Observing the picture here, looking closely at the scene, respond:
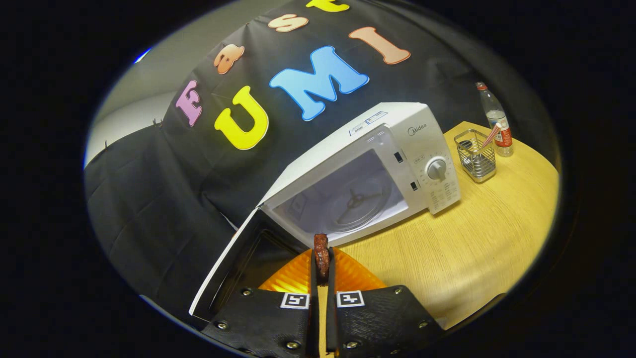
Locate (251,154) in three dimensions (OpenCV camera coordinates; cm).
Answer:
(-35.2, -17.3, 73.7)

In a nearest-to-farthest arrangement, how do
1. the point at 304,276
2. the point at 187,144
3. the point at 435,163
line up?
1. the point at 304,276
2. the point at 435,163
3. the point at 187,144

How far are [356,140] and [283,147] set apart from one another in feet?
1.774

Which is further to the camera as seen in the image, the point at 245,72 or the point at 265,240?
the point at 245,72

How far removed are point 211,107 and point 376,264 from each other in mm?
1060

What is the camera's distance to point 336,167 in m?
0.252

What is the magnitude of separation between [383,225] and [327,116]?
51.7cm

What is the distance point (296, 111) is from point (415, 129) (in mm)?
557

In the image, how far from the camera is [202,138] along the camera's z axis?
2.393ft

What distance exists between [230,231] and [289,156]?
70.9 centimetres

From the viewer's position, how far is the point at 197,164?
79.6 cm

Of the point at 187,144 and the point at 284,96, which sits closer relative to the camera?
the point at 284,96

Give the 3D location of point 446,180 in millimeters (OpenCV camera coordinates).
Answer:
(212, -9, 218)

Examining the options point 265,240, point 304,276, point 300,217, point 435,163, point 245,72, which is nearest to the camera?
point 304,276

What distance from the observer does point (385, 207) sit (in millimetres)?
348

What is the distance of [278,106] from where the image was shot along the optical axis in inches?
24.05

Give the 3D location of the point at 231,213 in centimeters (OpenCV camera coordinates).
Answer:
(-58.0, 20.2, 90.7)

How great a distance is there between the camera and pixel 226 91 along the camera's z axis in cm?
60.0

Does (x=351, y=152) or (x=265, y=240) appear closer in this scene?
(x=351, y=152)

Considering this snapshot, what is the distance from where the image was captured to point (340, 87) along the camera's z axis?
53.5cm

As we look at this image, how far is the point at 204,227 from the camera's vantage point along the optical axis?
2.537 feet

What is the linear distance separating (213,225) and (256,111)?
0.805 m

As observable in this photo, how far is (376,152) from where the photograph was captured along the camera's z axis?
22.4 cm
